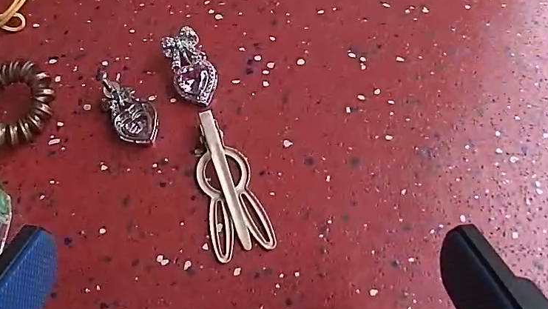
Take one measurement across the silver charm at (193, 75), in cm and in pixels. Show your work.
True span: about 3.3 cm
Opposite edges: (172, 36), (209, 104)
Span in pixels = sqrt((209 - 172)^2 + (104 - 36)^2) = 77 px
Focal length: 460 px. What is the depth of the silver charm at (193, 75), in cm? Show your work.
Distance from the camera = focal length * true span / span in pixels = 460 * 3.3 / 77 = 19.7 cm
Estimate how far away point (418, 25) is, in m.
0.20
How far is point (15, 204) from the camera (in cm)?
16.3
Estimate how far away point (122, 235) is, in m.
0.16
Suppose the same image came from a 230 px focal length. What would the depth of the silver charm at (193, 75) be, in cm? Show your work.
Distance from the camera = focal length * true span / span in pixels = 230 * 3.3 / 77 = 9.9 cm
